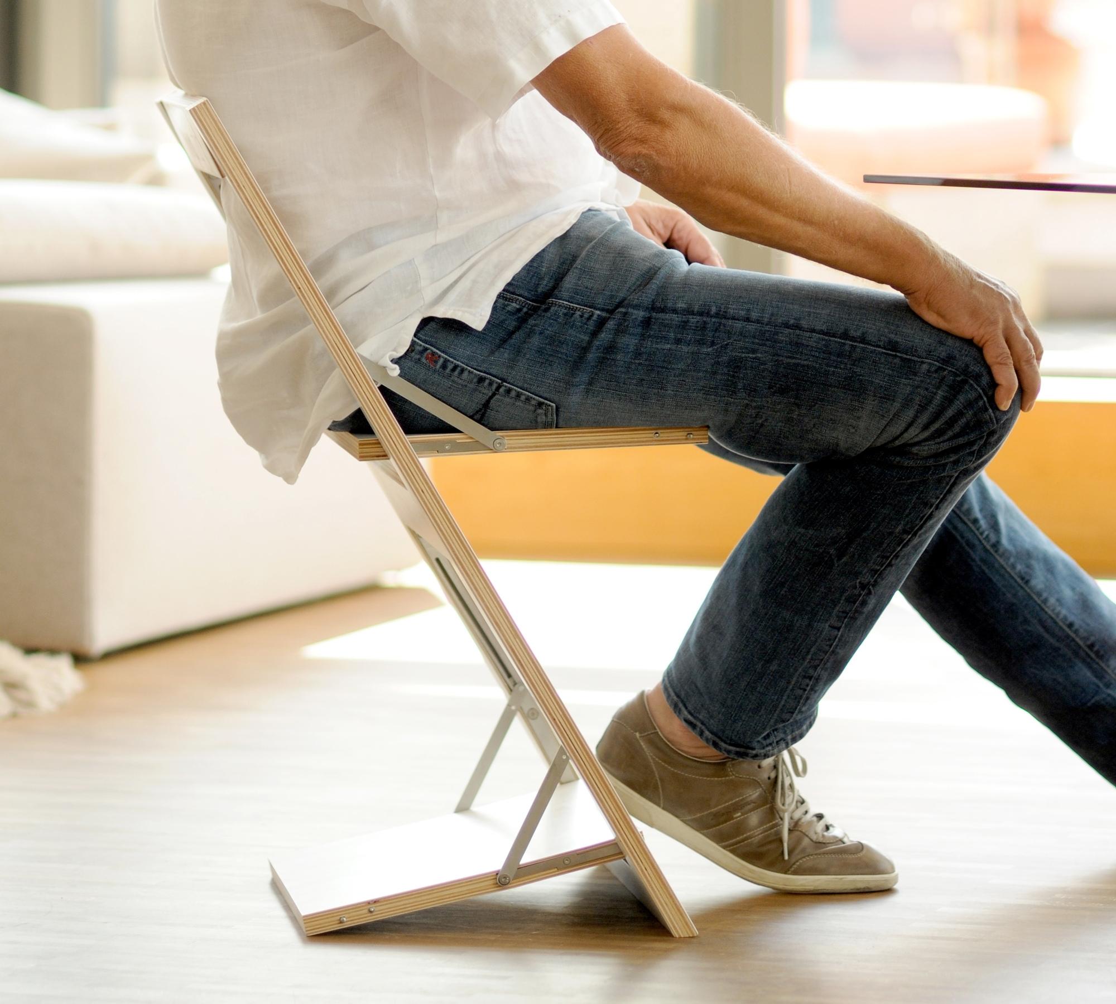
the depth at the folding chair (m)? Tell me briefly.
The range from the camera to the folding chair is 1.95 metres.

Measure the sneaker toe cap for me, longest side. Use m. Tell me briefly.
Along its longest axis, the sneaker toe cap measures 0.09 metres.

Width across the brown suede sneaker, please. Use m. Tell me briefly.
To fit around the brown suede sneaker, the fingers should spread 0.13 metres.

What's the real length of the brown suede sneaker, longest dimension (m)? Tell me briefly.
Measured along its longest side, the brown suede sneaker is about 0.30 metres.

